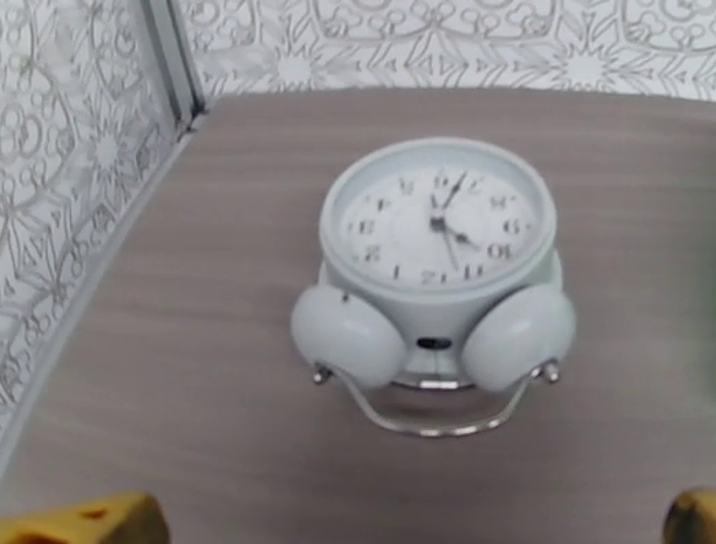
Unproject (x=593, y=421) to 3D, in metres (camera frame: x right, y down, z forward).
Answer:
(0.096, 0.062, 0.217)

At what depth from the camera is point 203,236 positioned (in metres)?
0.336

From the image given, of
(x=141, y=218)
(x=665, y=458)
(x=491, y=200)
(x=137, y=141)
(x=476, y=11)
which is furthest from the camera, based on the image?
(x=137, y=141)

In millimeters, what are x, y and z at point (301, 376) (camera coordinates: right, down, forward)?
(-26, 47, 256)

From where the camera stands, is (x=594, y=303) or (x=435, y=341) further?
(x=594, y=303)

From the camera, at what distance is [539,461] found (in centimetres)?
20.9

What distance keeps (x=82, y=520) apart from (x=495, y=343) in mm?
155

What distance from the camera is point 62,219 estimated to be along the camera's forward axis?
376 mm

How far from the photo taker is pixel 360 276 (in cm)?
22.1

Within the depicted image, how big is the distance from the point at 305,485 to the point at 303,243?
0.143 metres

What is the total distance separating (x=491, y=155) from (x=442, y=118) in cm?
13.9

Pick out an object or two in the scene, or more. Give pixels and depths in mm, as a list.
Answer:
- white alarm clock (434, 256): 236 mm

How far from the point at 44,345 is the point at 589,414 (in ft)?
1.139

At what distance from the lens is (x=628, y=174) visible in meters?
0.323

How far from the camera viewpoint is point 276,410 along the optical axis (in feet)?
0.803

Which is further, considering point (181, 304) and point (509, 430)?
point (181, 304)

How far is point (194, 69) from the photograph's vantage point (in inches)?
18.91

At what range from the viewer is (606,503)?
0.191 m
